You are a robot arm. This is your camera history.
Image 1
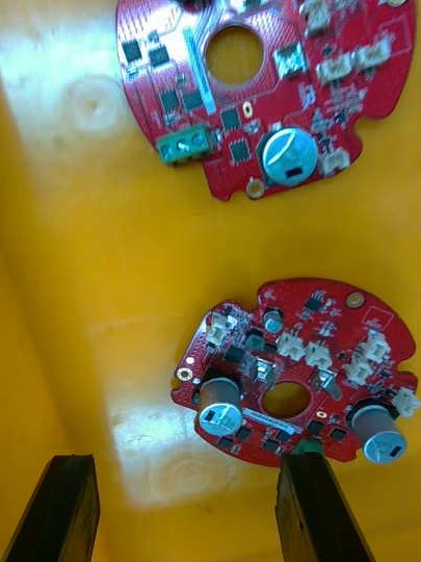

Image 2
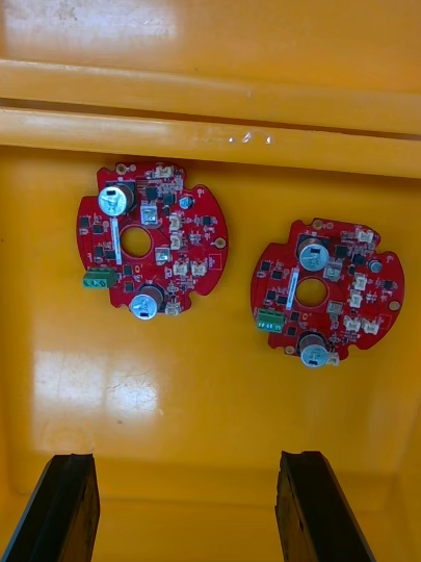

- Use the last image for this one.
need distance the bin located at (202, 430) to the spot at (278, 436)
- The distance is about 5.6 centimeters.
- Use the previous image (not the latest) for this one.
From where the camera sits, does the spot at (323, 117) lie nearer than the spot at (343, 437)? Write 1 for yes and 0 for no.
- 1
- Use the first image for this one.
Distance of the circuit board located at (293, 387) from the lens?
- That's 17.1 centimeters.
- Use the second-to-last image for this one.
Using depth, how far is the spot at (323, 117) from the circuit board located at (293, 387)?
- Roughly 10.4 centimeters in a straight line.
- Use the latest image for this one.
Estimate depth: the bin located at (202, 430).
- 30.3 centimeters.
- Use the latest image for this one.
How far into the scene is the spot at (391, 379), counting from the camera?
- It's about 29.1 centimeters away.
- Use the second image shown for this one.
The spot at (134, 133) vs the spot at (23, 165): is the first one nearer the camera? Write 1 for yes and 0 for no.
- 1
